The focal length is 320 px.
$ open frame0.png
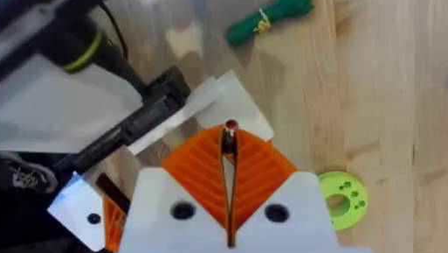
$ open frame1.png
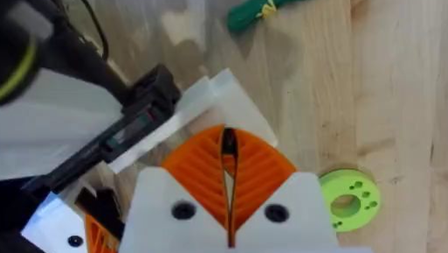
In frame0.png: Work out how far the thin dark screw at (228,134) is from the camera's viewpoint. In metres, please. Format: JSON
{"answer_m": 0.185}

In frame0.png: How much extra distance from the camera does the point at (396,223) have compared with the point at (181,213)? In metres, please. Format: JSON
{"answer_m": 0.336}

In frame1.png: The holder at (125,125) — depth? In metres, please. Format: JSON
{"answer_m": 0.169}

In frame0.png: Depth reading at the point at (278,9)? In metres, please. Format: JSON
{"answer_m": 0.358}

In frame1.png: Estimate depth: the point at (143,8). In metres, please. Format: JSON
{"answer_m": 0.332}

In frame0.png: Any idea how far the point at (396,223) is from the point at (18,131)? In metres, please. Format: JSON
{"answer_m": 0.504}

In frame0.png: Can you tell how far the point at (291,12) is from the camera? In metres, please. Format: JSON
{"answer_m": 0.359}

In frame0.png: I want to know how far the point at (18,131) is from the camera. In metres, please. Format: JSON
{"answer_m": 0.149}

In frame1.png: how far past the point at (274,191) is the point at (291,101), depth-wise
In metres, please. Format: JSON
{"answer_m": 0.219}

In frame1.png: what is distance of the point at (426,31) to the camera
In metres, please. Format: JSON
{"answer_m": 0.344}

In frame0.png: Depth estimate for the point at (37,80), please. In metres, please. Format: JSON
{"answer_m": 0.128}

